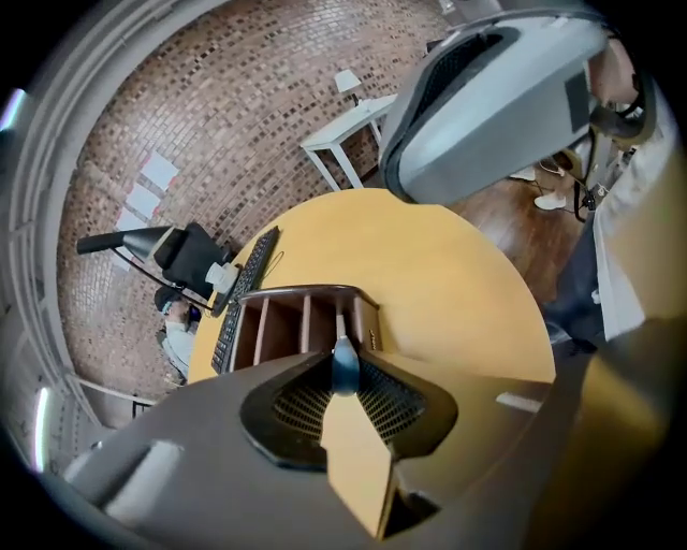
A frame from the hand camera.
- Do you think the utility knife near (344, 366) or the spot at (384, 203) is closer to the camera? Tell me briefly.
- The utility knife near (344, 366), it seems.
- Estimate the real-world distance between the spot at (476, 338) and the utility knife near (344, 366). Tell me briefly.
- Roughly 6.3 inches in a straight line.
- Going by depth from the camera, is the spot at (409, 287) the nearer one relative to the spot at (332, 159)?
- yes
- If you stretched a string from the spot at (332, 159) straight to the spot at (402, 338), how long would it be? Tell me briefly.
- 70.2 inches or so.
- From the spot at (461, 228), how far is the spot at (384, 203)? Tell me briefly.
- Roughly 6.4 inches.
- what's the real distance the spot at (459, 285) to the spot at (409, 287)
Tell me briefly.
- About 2.6 inches.
